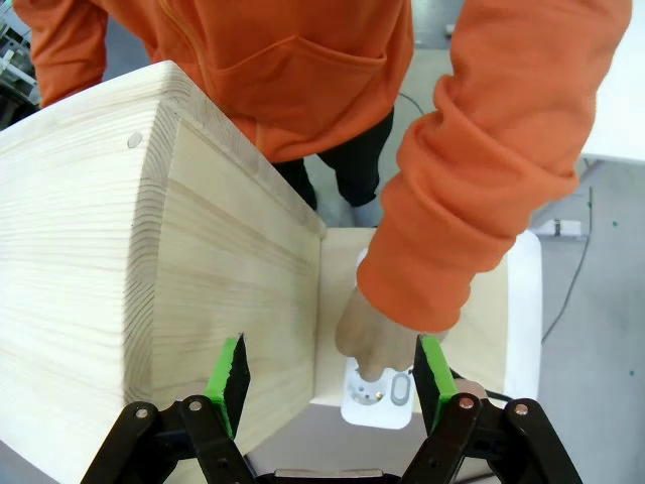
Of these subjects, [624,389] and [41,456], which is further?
[624,389]

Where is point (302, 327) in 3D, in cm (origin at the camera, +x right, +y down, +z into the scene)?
(-1.9, 7.3, 34.0)

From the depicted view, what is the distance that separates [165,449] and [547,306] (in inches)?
54.54

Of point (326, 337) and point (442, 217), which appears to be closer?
point (442, 217)

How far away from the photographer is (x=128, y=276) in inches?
4.79

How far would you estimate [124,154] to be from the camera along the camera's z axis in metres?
0.13

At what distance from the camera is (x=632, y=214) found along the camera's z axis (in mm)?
1126

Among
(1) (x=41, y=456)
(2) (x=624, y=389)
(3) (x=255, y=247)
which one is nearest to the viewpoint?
(1) (x=41, y=456)

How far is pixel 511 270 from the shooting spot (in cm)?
35.8

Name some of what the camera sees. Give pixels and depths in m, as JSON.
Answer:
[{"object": "strip", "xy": [379, 398], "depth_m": 0.325}]

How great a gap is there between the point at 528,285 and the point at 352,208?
932 millimetres

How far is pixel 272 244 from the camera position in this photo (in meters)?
0.26

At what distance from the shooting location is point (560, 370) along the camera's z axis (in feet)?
3.57

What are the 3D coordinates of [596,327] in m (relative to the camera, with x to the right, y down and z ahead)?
(1.037, 0.292, 1.087)

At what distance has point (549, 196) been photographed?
0.18 metres

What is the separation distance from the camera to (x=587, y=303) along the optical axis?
1116 mm

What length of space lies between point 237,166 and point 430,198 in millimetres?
111

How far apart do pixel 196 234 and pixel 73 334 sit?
0.07m
